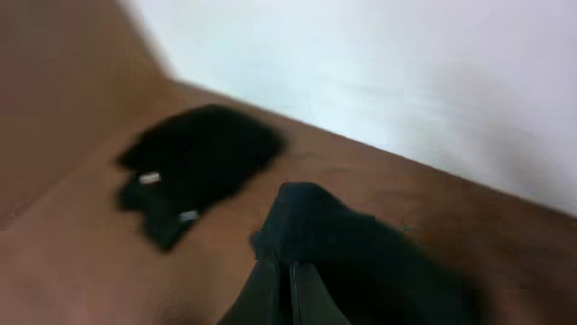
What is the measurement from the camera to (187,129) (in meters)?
0.628

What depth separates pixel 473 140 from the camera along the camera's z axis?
46.4 centimetres

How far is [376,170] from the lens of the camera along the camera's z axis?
1.927 feet

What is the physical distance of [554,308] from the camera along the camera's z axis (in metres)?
0.401

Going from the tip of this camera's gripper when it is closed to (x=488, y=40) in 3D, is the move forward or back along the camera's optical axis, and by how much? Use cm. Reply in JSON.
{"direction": "forward", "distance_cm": 25.4}

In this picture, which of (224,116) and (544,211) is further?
(224,116)

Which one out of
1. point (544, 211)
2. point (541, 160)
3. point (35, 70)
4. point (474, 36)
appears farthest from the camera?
point (35, 70)

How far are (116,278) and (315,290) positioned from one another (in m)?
0.627

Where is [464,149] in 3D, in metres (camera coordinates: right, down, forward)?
(0.299, -0.019, 0.485)

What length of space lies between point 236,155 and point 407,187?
338 mm

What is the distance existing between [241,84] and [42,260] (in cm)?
58.7

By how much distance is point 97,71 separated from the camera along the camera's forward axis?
0.730 m

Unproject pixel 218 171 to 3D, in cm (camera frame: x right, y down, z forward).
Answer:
(-13.4, 2.2, 58.4)

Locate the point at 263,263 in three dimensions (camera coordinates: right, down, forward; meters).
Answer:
(-0.006, 0.029, 0.083)

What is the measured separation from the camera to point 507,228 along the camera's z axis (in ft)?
1.549

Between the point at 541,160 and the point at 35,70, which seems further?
the point at 35,70

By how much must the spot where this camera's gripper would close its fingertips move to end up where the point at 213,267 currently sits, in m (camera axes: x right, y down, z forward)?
(-0.133, 0.161, 0.441)

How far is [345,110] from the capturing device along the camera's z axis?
1.916 feet

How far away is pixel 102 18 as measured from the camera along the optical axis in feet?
2.268

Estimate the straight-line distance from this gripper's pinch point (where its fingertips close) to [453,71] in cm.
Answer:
41.6

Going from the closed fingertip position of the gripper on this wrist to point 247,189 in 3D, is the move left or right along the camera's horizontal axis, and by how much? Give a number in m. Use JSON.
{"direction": "left", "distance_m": 0.081}

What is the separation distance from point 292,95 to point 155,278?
0.460 metres

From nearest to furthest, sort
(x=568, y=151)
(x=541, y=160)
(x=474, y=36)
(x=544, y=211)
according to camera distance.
(x=474, y=36) < (x=568, y=151) < (x=541, y=160) < (x=544, y=211)

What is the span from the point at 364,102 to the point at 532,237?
1.130 ft

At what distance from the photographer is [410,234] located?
499 millimetres

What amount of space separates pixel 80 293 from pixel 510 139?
79.1 cm

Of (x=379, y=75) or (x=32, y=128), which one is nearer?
(x=379, y=75)
